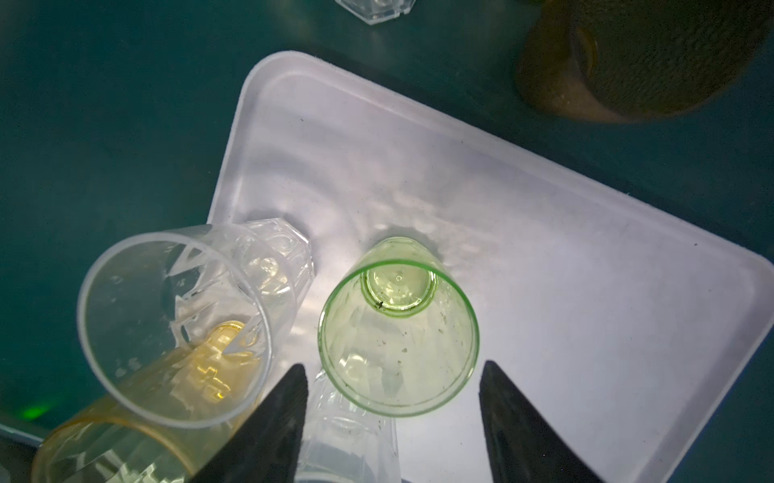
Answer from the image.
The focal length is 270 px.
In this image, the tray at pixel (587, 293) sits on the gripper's right.
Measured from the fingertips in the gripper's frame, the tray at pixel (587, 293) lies 14.4 cm right, 3.9 cm down and 9.5 cm forward.
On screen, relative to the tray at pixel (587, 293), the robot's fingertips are lower.
